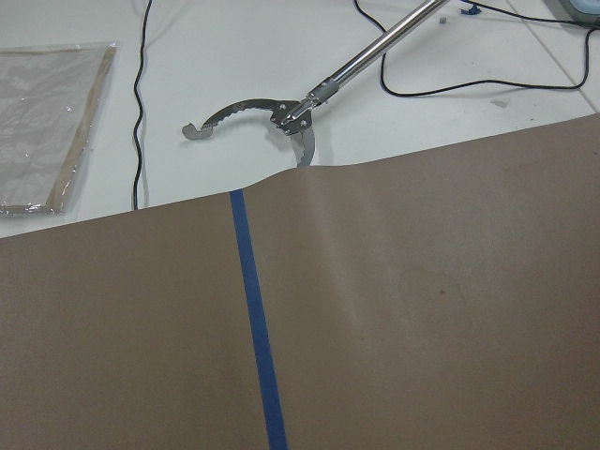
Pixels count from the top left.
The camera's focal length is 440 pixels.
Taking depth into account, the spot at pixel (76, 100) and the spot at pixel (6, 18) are 0.268 m apart.
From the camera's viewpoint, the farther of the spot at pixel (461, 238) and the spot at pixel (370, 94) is the spot at pixel (370, 94).
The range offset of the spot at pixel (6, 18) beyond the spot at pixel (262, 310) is 0.381 m.
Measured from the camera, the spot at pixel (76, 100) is 0.544 m away.
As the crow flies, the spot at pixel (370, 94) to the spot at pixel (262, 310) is 0.345 m.
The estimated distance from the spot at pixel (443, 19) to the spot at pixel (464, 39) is 0.050 m.
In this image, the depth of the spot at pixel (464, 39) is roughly 0.572 m.
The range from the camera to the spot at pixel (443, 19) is 0.597 m.
